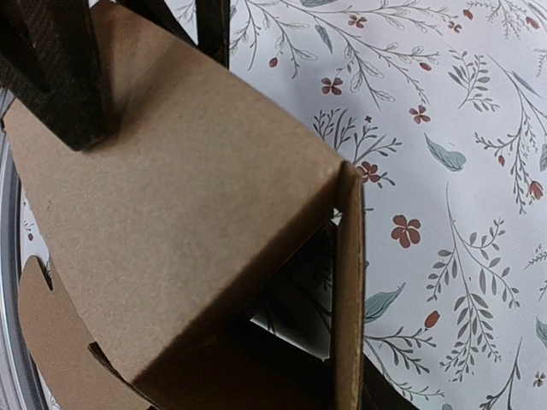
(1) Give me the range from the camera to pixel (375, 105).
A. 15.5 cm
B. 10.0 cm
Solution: A. 15.5 cm
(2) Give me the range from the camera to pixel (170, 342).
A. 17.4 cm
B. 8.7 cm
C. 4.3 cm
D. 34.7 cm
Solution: C. 4.3 cm
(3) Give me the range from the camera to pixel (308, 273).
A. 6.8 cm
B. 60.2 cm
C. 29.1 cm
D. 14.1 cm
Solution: D. 14.1 cm
